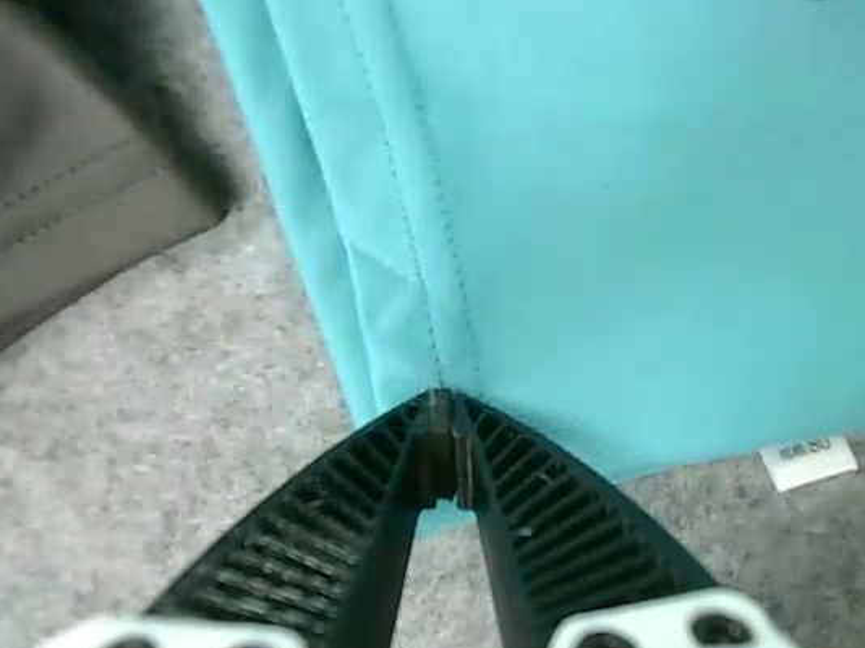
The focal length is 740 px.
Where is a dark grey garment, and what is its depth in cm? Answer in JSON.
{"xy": [68, 219], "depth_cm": 12.2}
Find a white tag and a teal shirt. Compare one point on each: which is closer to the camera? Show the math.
White tag: at (805, 464), depth: about 14.1 cm
Teal shirt: at (635, 185), depth: about 11.5 cm
Compare the depths: 11.5 < 14.1
Answer: teal shirt
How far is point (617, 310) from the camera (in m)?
0.120
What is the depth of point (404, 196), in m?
0.115
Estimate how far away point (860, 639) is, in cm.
15.2
